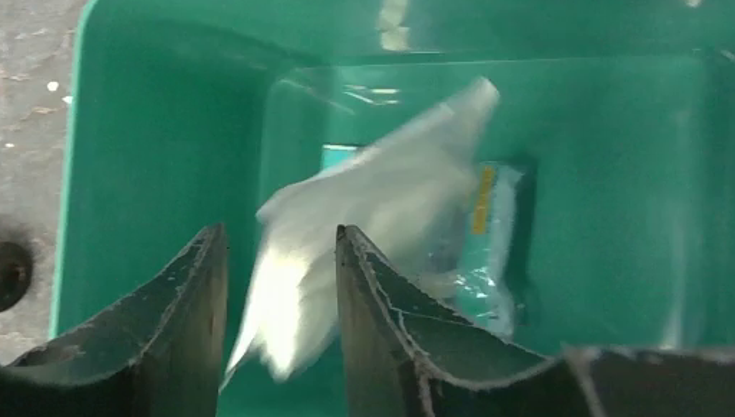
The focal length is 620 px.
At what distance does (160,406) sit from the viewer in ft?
0.24

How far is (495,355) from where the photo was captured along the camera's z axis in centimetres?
7.7

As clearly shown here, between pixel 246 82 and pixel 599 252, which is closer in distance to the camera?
pixel 599 252

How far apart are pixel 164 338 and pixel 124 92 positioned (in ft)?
0.55

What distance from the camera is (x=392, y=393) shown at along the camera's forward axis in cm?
7.9

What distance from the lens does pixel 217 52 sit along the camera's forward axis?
0.26 metres

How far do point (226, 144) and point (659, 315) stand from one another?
7.59 inches

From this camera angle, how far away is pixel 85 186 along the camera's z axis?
210mm

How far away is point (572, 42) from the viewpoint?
24.8cm

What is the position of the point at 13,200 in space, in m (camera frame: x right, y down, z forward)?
(-0.238, -0.005, 0.390)

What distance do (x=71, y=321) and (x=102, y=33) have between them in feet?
0.34

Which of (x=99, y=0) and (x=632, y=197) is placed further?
(x=632, y=197)

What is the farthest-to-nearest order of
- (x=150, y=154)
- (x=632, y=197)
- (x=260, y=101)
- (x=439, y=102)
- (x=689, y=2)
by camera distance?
1. (x=260, y=101)
2. (x=439, y=102)
3. (x=632, y=197)
4. (x=150, y=154)
5. (x=689, y=2)

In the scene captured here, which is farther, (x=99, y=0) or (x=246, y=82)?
(x=246, y=82)

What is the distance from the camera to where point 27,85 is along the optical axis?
388 millimetres

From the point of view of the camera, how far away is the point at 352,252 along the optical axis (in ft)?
0.41

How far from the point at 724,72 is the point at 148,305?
9.05 inches

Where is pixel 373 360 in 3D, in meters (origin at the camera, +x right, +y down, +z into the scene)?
(0.001, 0.022, 0.095)

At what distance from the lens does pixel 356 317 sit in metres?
0.12

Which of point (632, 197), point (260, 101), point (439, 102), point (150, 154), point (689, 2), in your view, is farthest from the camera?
point (260, 101)

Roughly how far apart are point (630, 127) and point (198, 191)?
18.1 cm

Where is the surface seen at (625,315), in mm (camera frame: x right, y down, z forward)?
(99, 41, 259)

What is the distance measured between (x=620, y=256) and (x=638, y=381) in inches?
9.42
